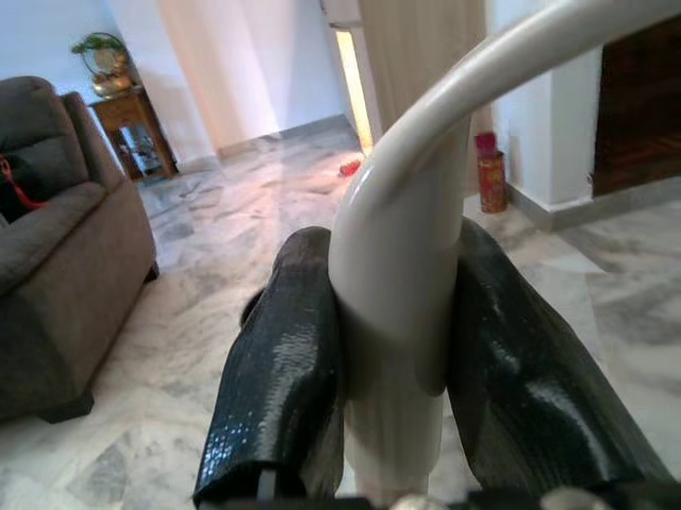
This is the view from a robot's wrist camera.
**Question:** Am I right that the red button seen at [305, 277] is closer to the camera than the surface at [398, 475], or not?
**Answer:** I don't see the red button anywhere in the frame.

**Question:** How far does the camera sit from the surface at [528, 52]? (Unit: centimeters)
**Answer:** From where the picture was taken, the surface at [528, 52] is about 7.7 cm away.

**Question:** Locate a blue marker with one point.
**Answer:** I can't tell, because I don't see any blue marker.

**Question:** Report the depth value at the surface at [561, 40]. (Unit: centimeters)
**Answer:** The surface at [561, 40] has a depth from the camera of 7.4 cm.

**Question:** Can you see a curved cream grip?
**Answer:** Yes

